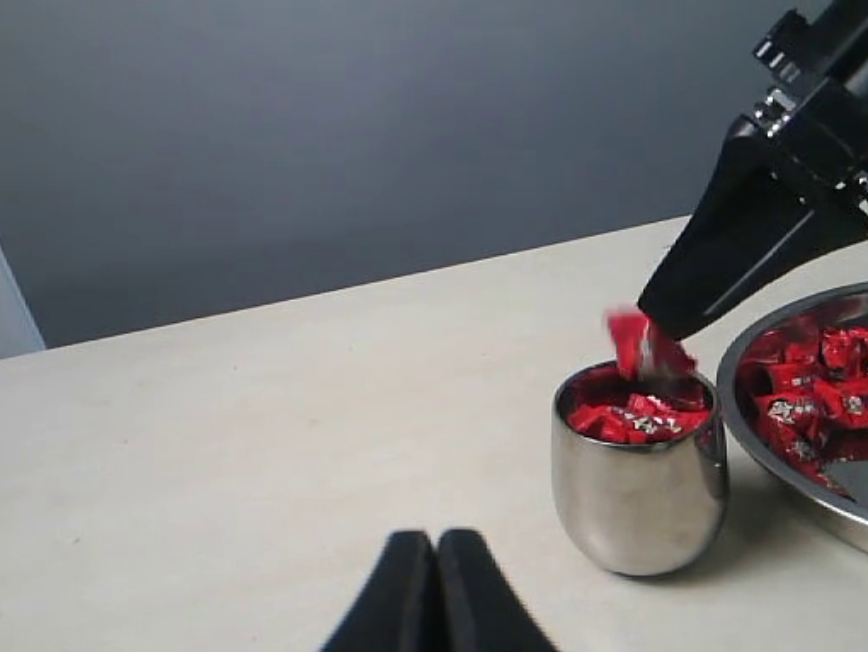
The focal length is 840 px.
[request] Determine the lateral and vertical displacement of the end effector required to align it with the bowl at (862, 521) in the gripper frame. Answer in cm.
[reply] right 17.7cm; down 10.7cm
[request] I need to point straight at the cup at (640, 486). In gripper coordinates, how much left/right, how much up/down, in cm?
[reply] right 8.8cm; down 9.5cm
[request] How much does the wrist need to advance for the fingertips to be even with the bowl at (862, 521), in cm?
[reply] around 20.1cm
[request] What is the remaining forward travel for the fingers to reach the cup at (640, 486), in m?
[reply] around 0.209m
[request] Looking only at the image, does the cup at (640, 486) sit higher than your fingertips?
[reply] yes
